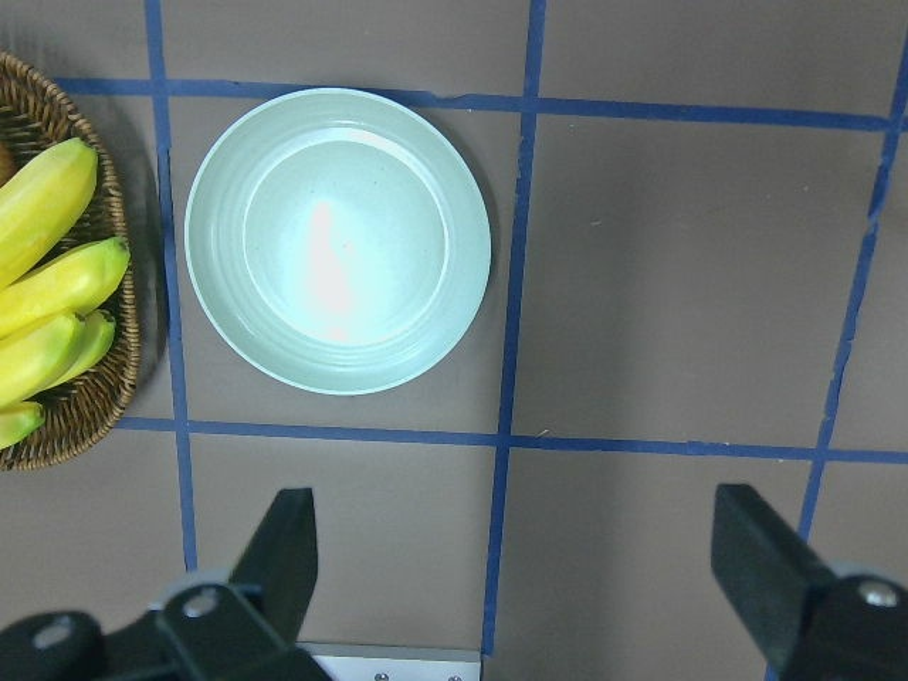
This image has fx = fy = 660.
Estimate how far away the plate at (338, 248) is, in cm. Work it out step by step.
Actual size ≈ 19.8 cm
Edge pixels: (337, 88), (337, 393)
Apparent size = 393 - 88 = 305 px
Distance from the camera = focal length · actual size / apparent size = 660 · 19.8 / 305 = 42.8 cm
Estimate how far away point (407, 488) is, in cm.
50.3
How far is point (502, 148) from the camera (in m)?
0.43
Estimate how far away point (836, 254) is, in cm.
45.4
